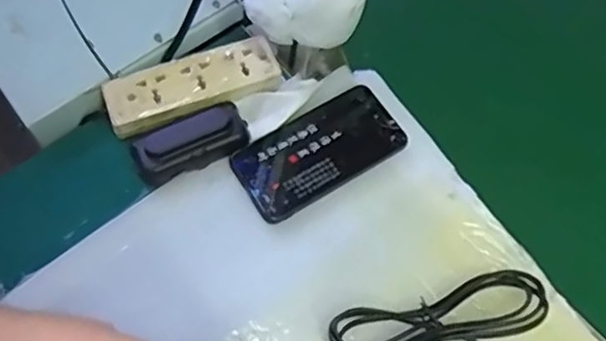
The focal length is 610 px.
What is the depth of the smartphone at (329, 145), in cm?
55.7
